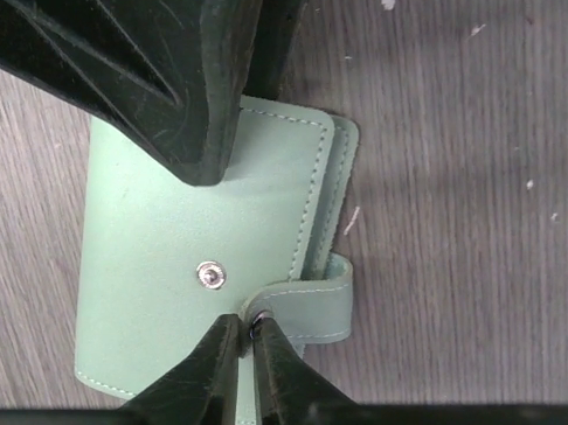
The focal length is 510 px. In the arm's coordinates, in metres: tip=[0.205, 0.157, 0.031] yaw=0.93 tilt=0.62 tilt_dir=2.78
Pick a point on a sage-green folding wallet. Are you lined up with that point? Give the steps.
Sage-green folding wallet: pixel (199, 253)
Where the gripper would land, going straight down: (243, 326)
Gap right in the image ≈ -0.014 m
Gap up in the image ≈ 0.021 m
Image right, in the arm's axes = (cos(yaw), sin(yaw)) = (cos(0.93), sin(0.93)) = (0.598, 0.802)
Image up, in the arm's axes = (-sin(yaw), cos(yaw)) = (-0.802, 0.598)
Move = gap right · image right + gap up · image up = -0.014 · (0.598, 0.802) + 0.021 · (-0.802, 0.598) = (-0.025, 0.001) m
New position = tip + move = (0.205, 0.157) + (-0.025, 0.001) = (0.180, 0.158) m
Distance to move = √((-0.025)² + 0.001²) = 0.025 m
Lined up (within 0.02 m)? 0.025 ≥ 0.02, so no
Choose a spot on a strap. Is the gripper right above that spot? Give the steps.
Strap: pixel (309, 306)
Where the gripper would land, going straight down: (243, 326)
Gap right in the image ≈ 0.019 m
Gap up in the image ≈ 0.007 m
Image right, in the arm's axes = (cos(yaw), sin(yaw)) = (cos(0.93), sin(0.93)) = (0.598, 0.802)
Image up, in the arm's axes = (-sin(yaw), cos(yaw)) = (-0.802, 0.598)
Move = gap right · image right + gap up · image up = 0.019 · (0.598, 0.802) + 0.007 · (-0.802, 0.598) = (0.006, 0.019) m
New position = tip + move = (0.205, 0.157) + (0.006, 0.019) = (0.211, 0.176) m
Distance to move = √(0.006² + 0.019²) = 0.01992 m
Lined up (within 0.02 m)? 0.01992 < 0.02, so yes
